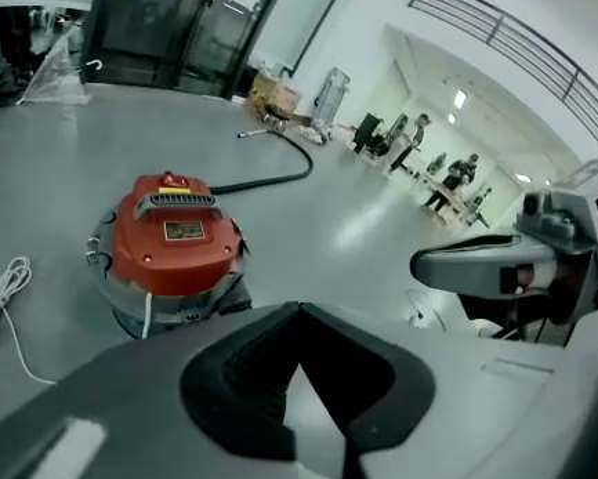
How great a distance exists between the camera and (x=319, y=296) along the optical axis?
3.064 ft

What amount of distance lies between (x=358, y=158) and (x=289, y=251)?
3.084 m

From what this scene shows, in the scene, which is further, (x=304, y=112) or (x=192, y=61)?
(x=304, y=112)

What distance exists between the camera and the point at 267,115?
219.5 centimetres

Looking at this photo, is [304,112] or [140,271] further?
[304,112]

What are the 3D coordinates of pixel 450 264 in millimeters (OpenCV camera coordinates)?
(103, 20, 126)

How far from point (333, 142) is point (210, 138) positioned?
256.7cm

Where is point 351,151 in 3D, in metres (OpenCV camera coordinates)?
(1.001, -1.648, 3.617)

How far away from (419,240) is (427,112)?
712.5 cm

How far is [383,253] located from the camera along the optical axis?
1.494 meters

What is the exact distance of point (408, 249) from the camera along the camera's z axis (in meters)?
1.774

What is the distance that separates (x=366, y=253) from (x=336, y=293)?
19.85 inches

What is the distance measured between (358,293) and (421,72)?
22.459 feet

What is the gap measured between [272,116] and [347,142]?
2.451m

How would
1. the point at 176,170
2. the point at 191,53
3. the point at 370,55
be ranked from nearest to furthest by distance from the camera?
1. the point at 176,170
2. the point at 191,53
3. the point at 370,55

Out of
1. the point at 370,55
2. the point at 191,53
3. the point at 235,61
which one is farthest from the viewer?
the point at 370,55

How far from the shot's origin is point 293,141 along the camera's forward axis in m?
2.295

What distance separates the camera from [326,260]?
1.129m

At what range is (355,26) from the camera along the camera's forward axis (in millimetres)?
2171

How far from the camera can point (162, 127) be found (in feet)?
3.855

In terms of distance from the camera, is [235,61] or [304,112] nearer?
[235,61]

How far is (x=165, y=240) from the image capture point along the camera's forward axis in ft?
0.914

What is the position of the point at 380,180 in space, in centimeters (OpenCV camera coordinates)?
(131.0, -92.4, 310.2)
